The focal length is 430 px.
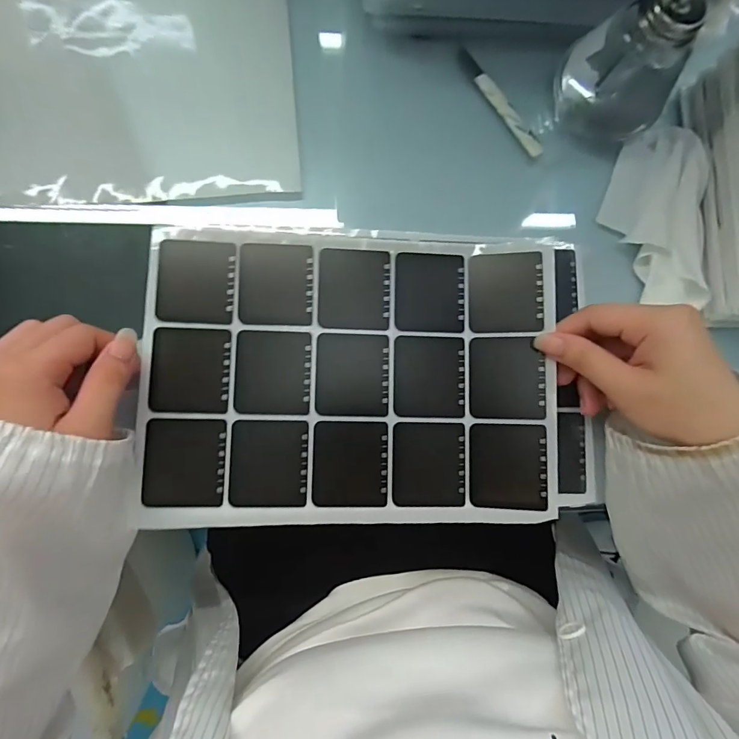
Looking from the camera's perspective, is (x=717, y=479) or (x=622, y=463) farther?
(x=622, y=463)

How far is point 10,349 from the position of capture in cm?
23.2

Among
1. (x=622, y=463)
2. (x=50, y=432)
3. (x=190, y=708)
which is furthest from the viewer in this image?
(x=622, y=463)

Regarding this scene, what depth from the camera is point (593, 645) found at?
24.7 centimetres

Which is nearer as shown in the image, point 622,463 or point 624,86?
point 622,463

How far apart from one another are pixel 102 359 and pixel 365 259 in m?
0.174

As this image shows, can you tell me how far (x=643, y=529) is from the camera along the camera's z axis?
28.8 centimetres

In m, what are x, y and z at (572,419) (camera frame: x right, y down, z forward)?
(0.142, 0.035, 0.302)

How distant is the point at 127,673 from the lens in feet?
1.520

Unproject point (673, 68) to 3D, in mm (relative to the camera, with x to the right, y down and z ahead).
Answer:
(207, -205, 294)

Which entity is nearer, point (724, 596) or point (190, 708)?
point (190, 708)

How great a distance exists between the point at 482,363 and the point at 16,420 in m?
0.267

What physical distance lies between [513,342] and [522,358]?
0.012 metres

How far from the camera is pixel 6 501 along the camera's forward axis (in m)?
0.202

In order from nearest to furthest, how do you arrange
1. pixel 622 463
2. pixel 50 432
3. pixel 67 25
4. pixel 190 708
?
pixel 50 432
pixel 190 708
pixel 622 463
pixel 67 25

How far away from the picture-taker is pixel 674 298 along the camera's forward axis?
1.033 ft

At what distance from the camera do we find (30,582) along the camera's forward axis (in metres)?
0.221

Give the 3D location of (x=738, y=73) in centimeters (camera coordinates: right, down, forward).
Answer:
(25.8, -20.8, 30.1)

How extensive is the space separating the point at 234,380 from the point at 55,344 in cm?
9.8

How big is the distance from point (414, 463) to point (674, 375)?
15.7cm

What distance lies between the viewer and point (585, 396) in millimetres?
291

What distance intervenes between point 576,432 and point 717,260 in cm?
16.8

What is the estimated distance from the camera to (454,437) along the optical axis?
293 mm
